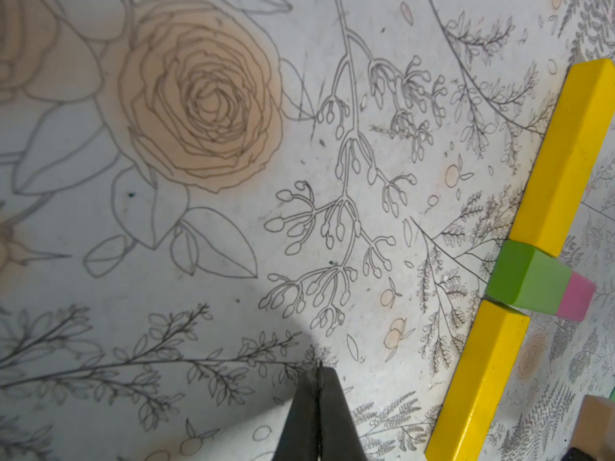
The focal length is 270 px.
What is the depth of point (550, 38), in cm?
12.4
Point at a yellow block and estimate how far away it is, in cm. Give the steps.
Position in the image: (499, 329)
Edge pixels: (452, 379), (500, 397)
Apparent size = √((500 − 452)² + (397 − 379)²) = 51 px
Real size ≈ 2.8 cm
Depth = focal length × real size ÷ apparent size = 270 × 2.8 ÷ 51 = 14.8 cm
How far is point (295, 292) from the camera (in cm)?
8.7
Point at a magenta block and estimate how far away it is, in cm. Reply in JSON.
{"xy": [577, 297], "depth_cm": 18.4}
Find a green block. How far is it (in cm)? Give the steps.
Position in the image: (529, 278)
Edge pixels: (519, 307), (540, 250)
Apparent size = √((540 − 519)² + (307 − 250)²) = 61 px
Real size ≈ 2.9 cm
Depth = focal length × real size ÷ apparent size = 270 × 2.9 ÷ 61 = 12.8 cm
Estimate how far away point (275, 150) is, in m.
0.074
